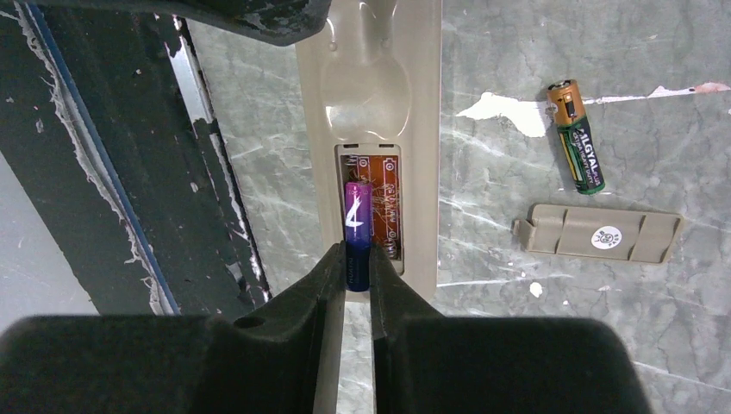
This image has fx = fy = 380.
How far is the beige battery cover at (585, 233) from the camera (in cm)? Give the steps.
True size ≈ 6.3 cm
Edges: (513, 228), (675, 240)
Apparent size = √((675 − 513)² + (240 − 228)²) = 162 px
Distance = focal length × true size / apparent size = 380 × 6.3 / 162 = 14.8 cm
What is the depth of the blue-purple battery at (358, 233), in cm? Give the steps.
True size ≈ 4.1 cm
Edges: (358, 182), (358, 291)
Apparent size = 291 − 182 = 109 px
Distance = focal length × true size / apparent size = 380 × 4.1 / 109 = 14.3 cm
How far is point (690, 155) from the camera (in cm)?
13.5
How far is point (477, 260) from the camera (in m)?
0.170
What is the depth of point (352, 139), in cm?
13.1
